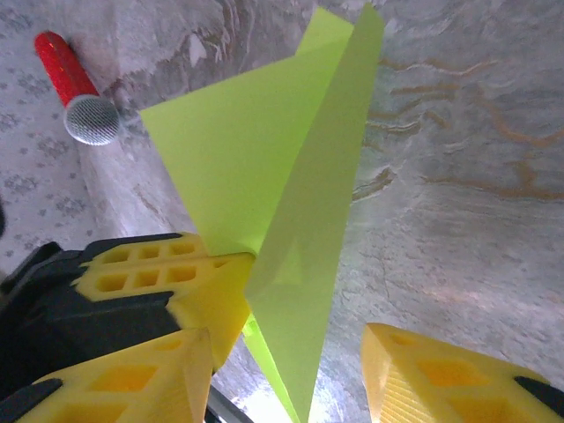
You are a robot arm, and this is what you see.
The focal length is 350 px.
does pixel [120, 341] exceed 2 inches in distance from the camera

yes

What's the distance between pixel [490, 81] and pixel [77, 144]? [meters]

0.652 meters

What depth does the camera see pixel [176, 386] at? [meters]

0.067 meters

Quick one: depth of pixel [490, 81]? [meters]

0.096 meters

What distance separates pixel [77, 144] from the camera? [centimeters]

59.3 centimeters

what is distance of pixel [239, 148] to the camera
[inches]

4.5 inches

